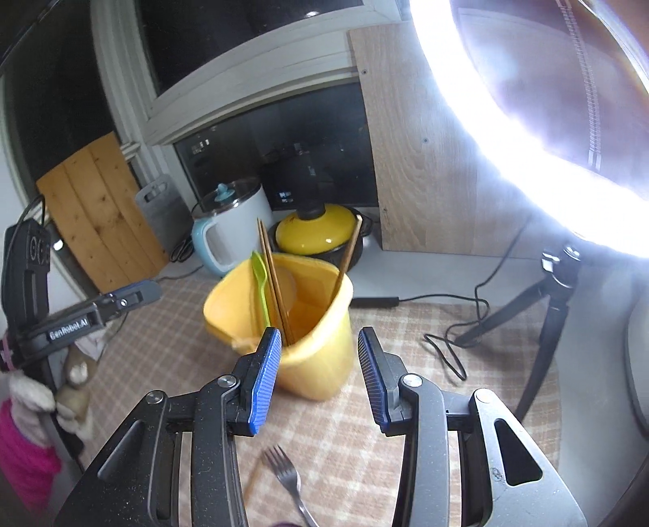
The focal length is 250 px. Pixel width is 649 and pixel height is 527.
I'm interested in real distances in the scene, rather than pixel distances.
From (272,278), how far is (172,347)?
0.287m

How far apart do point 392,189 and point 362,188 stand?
0.504 ft

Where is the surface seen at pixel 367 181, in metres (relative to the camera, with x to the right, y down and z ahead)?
(0.105, -0.199, 0.527)

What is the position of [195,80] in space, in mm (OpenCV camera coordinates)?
(-284, -432, 394)

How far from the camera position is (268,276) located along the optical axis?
0.959 feet

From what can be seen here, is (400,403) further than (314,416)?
No

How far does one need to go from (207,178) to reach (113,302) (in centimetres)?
58.2

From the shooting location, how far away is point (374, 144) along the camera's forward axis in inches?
14.41

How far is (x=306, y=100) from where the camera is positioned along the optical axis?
0.437m

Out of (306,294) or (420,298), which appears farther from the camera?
(420,298)

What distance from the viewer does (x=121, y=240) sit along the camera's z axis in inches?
20.43

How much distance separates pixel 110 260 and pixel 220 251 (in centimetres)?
35.7

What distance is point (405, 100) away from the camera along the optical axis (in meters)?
0.302

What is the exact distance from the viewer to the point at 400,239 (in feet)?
1.471

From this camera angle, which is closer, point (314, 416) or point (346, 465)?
point (346, 465)

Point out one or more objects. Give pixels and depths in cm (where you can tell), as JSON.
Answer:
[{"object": "fork", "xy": [284, 474], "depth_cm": 21.1}, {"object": "tripod", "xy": [553, 327]}, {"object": "black cable", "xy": [447, 343]}, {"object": "chopsticks", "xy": [272, 276], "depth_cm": 28.2}]

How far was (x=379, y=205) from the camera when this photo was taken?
426mm

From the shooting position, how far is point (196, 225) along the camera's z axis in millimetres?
444
